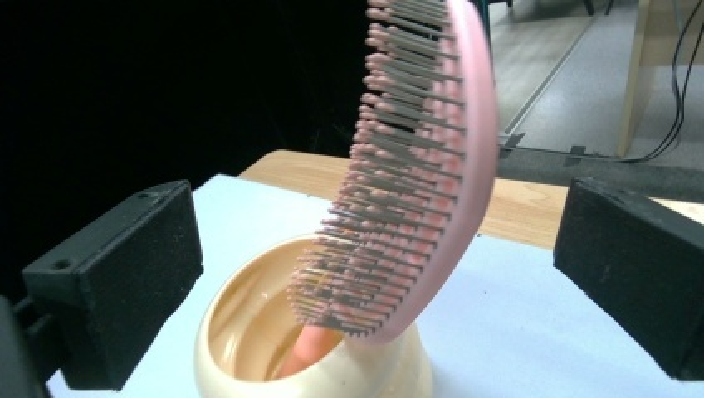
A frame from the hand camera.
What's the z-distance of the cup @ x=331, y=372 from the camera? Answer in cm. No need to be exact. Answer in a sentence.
The camera is 13 centimeters from the cup @ x=331, y=372.

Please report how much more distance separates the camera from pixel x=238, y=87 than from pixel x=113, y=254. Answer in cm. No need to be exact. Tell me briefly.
117 centimeters.

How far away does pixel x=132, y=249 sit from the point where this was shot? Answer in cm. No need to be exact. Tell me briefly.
Roughly 7 centimeters.

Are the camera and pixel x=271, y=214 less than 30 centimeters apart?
no

